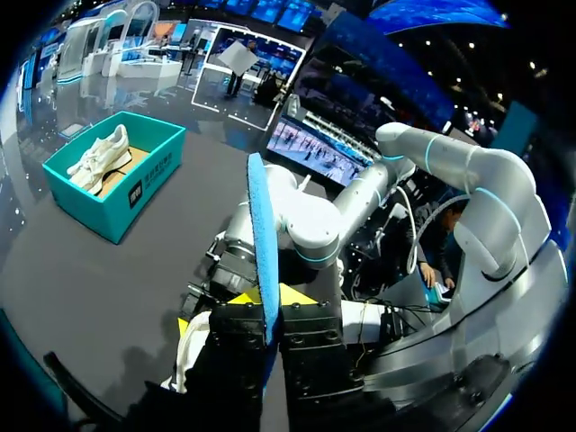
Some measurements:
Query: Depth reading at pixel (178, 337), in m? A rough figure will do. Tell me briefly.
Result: 0.3 meters.
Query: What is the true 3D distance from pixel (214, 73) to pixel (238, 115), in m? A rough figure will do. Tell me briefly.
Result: roughly 2.4 meters
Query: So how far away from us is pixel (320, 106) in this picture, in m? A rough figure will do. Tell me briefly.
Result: Estimated at 2.1 meters.
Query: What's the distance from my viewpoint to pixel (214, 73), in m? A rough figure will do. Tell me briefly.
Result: Pixel (214, 73) sits about 4.0 meters away.
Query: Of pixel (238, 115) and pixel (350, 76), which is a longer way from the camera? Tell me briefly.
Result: I think pixel (238, 115).
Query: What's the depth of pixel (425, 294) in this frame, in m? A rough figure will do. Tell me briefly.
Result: Around 0.8 meters.
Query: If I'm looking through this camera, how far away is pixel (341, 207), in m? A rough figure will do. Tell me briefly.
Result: Maybe 0.4 meters.
